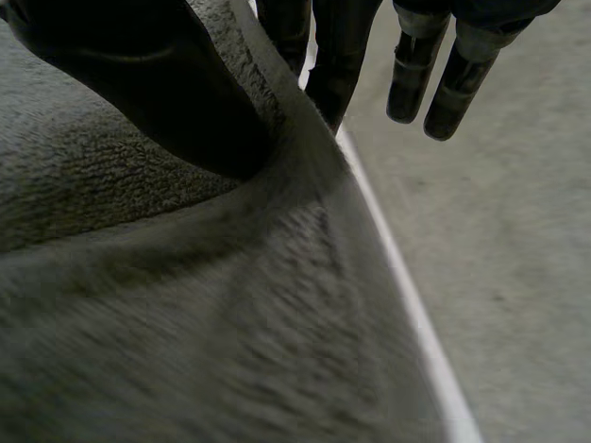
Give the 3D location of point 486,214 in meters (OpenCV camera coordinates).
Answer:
(0.277, -0.010, 0.538)

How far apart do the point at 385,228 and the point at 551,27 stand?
0.351m

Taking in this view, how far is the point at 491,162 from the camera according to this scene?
53.1cm

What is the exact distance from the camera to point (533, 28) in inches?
19.52

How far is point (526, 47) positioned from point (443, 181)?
208mm

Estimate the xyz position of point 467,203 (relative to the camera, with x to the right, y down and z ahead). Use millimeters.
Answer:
(256, -27, 551)

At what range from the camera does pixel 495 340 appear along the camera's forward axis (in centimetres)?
53.7

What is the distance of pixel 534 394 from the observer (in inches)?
20.16

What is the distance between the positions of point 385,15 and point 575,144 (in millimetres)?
347

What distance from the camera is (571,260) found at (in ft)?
1.587

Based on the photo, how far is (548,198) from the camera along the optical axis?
0.495m

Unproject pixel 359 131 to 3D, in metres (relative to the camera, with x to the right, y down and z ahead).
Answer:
(0.110, -0.155, 0.642)

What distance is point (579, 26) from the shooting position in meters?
0.470

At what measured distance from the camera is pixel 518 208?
20.26 inches

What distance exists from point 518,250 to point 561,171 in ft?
0.386

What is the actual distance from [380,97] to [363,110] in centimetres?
3.5

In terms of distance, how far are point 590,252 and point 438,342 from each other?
0.238 m

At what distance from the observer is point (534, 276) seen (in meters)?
0.507
